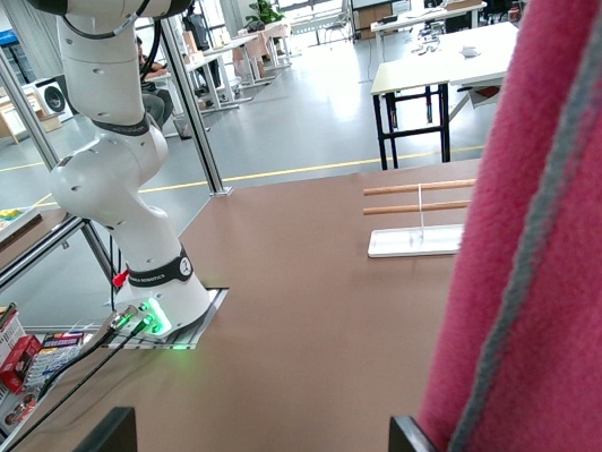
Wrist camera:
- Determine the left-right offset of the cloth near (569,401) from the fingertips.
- Right 8.0 cm
